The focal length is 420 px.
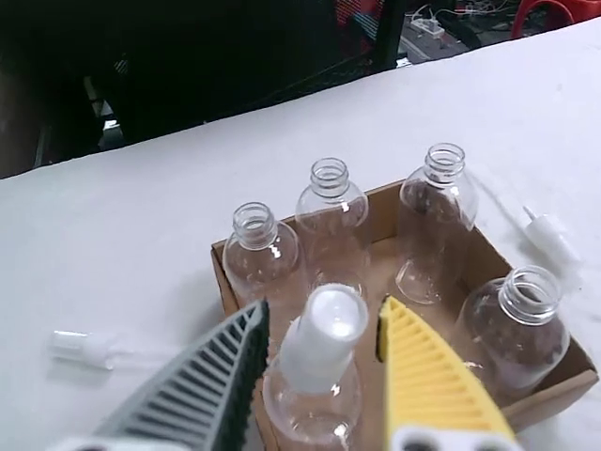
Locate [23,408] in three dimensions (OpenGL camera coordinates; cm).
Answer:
(-18.3, -11.9, -27.7)

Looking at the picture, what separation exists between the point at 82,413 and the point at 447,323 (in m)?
0.244

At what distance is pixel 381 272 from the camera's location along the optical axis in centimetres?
30.8

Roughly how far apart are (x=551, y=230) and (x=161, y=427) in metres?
0.315

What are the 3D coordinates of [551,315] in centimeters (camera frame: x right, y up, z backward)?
(9.7, -3.4, -16.4)

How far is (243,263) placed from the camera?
209 mm

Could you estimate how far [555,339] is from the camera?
16.9cm

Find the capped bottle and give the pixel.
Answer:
[315,395]

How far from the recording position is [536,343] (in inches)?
6.69

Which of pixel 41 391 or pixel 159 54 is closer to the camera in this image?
pixel 41 391

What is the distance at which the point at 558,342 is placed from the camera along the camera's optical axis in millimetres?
170

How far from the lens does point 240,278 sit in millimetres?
213

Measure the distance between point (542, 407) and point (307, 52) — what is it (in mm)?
532

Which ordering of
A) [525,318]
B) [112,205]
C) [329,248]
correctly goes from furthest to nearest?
1. [112,205]
2. [329,248]
3. [525,318]

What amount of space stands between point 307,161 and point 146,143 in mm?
185

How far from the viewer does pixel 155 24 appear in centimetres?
50.6

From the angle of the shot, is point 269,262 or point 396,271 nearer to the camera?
point 269,262

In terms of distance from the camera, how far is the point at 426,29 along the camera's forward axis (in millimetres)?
1971
